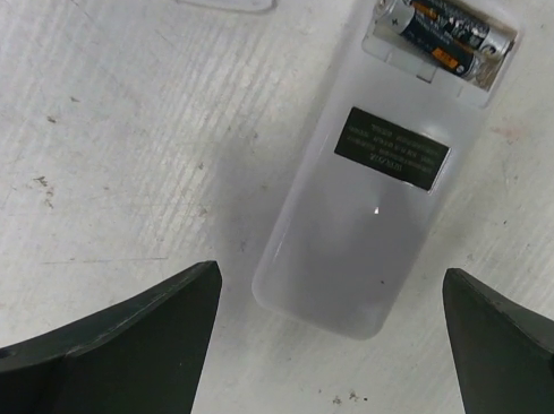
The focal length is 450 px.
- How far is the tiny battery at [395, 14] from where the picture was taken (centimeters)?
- The camera is 14.4cm from the tiny battery at [395, 14].
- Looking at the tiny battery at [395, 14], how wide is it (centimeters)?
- That'd be about 1.0cm.
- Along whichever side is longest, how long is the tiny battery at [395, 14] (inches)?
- I make the tiny battery at [395, 14] about 1.6in.
